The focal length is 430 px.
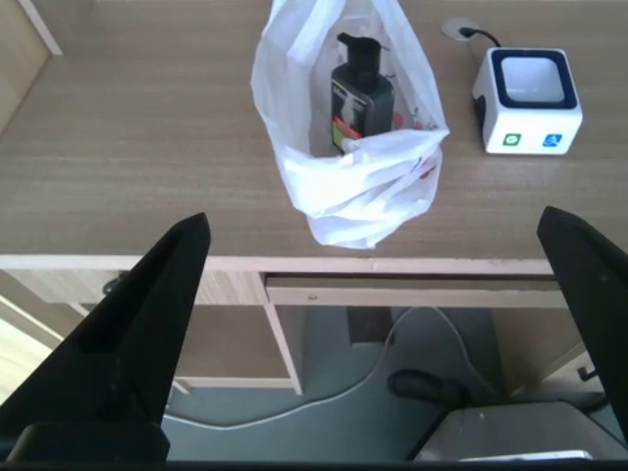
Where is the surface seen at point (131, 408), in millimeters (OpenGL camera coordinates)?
(-35, -33, -83)

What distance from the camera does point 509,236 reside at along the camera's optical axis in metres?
0.435

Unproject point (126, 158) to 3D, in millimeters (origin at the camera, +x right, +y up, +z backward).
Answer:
(-217, 87, -511)

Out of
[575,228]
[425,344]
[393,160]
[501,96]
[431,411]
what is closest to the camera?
[575,228]

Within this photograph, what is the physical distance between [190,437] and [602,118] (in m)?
1.000

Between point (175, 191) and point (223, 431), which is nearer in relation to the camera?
point (175, 191)

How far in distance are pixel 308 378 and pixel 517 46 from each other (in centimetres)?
82.2

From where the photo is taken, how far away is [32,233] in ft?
1.499

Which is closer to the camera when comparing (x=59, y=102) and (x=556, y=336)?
(x=59, y=102)

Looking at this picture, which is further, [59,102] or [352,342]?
[352,342]

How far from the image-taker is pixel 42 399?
0.232 feet

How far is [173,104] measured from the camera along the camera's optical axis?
0.564 metres

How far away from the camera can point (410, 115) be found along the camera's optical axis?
473 millimetres

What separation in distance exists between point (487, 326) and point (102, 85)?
0.995 meters

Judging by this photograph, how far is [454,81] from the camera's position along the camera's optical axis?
0.576 m

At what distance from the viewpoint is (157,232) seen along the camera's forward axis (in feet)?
1.478

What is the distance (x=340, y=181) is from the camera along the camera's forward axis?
362 millimetres

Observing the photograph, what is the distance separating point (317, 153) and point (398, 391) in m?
0.732

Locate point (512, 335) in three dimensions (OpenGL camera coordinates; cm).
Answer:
(46.7, -23.8, -100.5)

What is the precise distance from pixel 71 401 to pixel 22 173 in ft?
1.737

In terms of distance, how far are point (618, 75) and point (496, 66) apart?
226 millimetres

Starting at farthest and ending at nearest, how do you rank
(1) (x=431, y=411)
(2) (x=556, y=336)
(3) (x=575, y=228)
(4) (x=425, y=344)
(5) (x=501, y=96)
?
(4) (x=425, y=344)
(1) (x=431, y=411)
(2) (x=556, y=336)
(5) (x=501, y=96)
(3) (x=575, y=228)

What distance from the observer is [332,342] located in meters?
1.106
